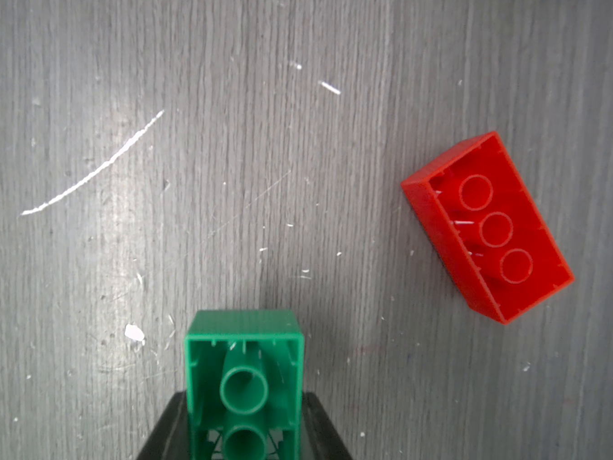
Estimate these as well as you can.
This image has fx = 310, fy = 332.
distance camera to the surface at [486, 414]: 16.4 centimeters
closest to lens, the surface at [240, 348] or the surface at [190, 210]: the surface at [240, 348]
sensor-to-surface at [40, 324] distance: 12.3 centimeters
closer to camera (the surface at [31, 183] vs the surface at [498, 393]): the surface at [31, 183]
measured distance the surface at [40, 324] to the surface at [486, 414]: 21.7 centimeters
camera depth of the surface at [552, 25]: 15.5 centimeters
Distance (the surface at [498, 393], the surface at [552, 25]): 15.6 centimeters
